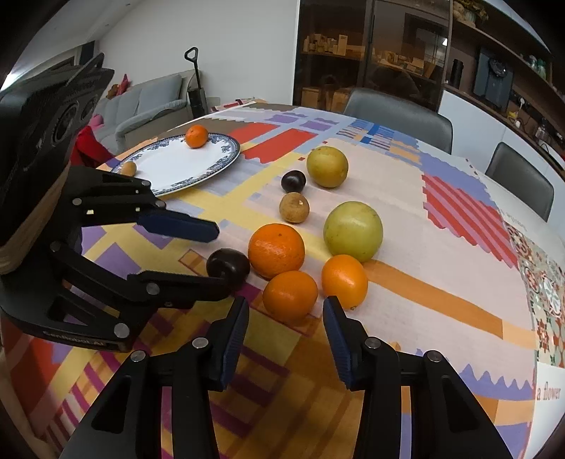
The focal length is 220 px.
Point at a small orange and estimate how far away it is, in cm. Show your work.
Pixel: (291, 293)
Opposite edges: (271, 314), (310, 276)
Size in pixels = sqrt((310 - 271)^2 + (314 - 276)^2) = 54 px
Real size ≈ 3.3 cm
Distance from the camera = focal length * real size / size in pixels = 220 * 3.3 / 54 = 13.4 cm
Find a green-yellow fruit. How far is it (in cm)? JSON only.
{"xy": [326, 163], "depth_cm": 22.1}
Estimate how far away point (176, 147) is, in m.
0.324
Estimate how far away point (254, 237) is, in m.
0.150
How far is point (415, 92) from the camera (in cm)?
83.1
